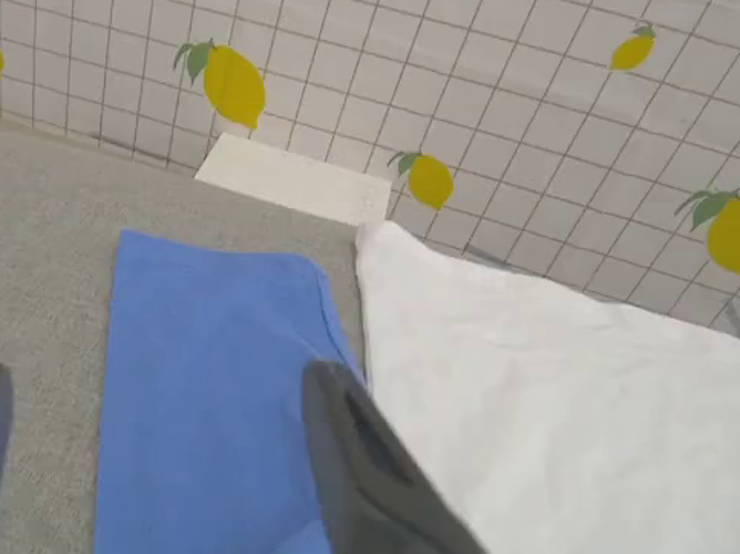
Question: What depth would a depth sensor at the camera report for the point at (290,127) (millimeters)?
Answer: 956

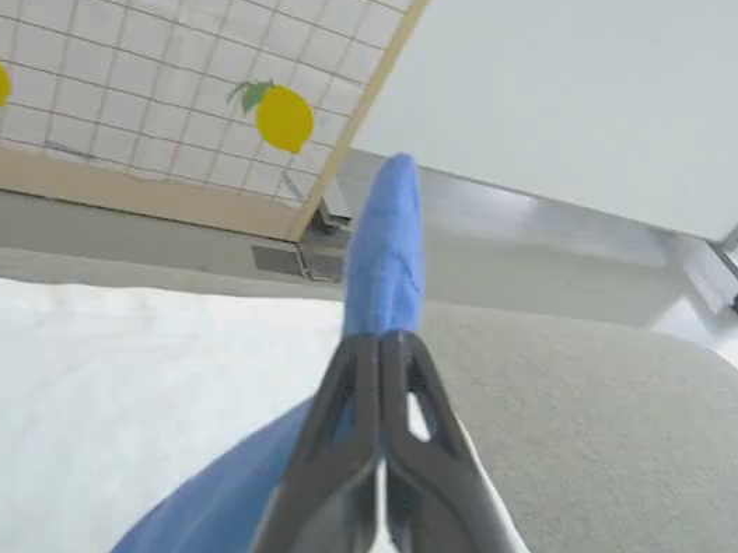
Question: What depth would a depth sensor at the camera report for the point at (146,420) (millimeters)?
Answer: 299

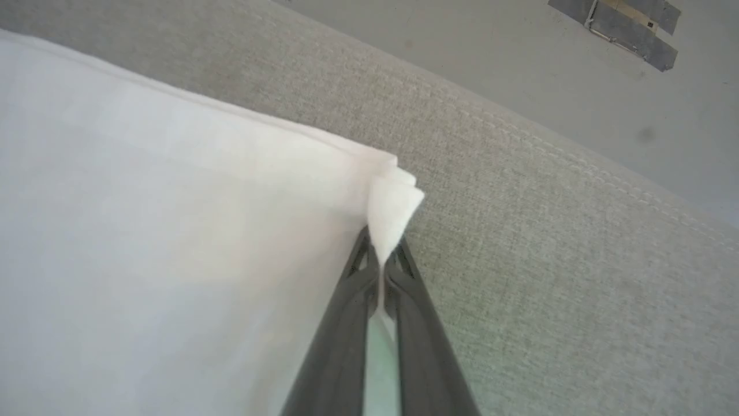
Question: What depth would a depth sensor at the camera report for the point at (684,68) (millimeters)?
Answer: 457

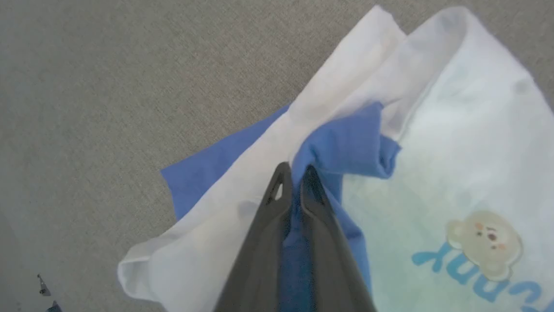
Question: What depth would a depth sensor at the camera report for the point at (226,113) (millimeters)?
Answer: 153

